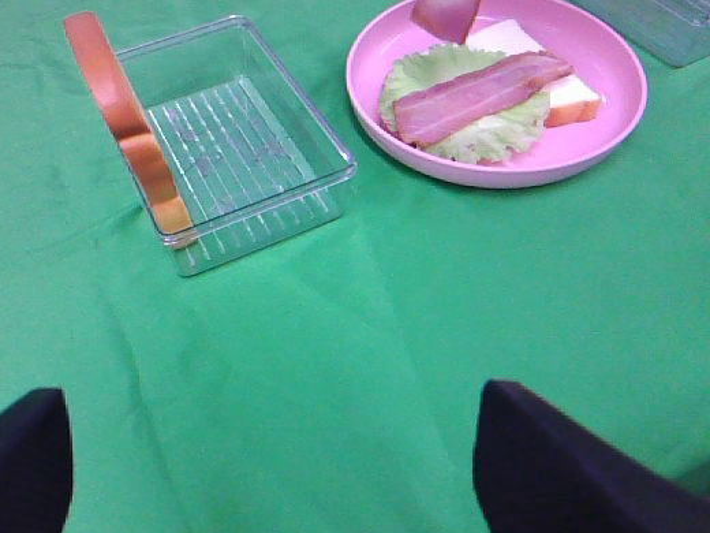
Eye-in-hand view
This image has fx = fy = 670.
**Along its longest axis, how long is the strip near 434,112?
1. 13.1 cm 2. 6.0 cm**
1

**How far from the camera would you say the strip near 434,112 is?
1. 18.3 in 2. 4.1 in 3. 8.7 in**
1

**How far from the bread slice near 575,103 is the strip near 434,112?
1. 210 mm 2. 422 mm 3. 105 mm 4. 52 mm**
3

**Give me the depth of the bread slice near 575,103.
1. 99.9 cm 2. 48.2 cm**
2

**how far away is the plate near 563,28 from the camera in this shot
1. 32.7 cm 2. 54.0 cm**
2

